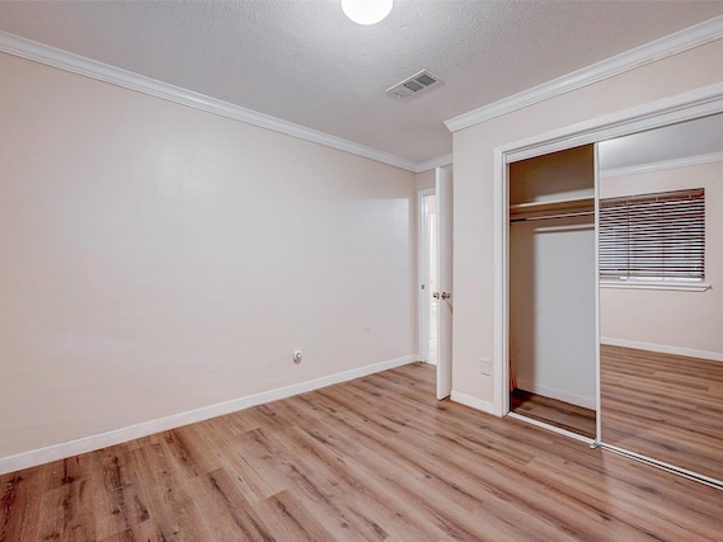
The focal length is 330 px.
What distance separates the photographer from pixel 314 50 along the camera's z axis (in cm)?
211

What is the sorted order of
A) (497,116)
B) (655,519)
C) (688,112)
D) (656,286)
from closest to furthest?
(655,519), (688,112), (656,286), (497,116)

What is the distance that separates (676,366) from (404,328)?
261cm

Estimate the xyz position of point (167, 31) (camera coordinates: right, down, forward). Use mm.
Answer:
(-1137, -1403, 1934)

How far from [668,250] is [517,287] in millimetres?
1193

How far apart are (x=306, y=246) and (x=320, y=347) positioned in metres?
1.07

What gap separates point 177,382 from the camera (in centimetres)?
262

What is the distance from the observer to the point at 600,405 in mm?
2372

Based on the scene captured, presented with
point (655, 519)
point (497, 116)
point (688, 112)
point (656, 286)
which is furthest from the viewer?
point (497, 116)

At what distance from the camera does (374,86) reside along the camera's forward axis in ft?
8.35

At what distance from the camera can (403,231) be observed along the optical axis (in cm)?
435

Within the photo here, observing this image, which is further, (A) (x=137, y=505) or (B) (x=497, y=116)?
(B) (x=497, y=116)

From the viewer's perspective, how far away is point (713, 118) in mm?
1958

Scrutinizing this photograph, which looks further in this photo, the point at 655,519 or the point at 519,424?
the point at 519,424

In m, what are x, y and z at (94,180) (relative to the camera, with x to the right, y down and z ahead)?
(-1.84, -0.62, 2.27)

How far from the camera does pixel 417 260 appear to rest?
4504mm

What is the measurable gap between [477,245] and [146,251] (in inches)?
106

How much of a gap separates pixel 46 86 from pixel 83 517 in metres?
2.56

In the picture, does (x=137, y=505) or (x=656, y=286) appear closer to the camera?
(x=137, y=505)

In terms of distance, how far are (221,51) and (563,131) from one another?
243cm

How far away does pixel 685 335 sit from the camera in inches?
88.8

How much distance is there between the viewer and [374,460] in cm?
220

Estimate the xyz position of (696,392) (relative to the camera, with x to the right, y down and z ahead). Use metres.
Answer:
(2.32, 0.84, 2.32)
